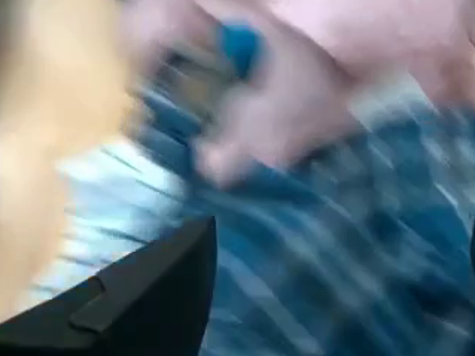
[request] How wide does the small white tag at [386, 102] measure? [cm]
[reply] Around 1.8 cm, I'd say.
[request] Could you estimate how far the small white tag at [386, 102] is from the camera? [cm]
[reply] Looks like 20.1 cm.
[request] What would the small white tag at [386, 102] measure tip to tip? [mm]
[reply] Around 29 mm long.
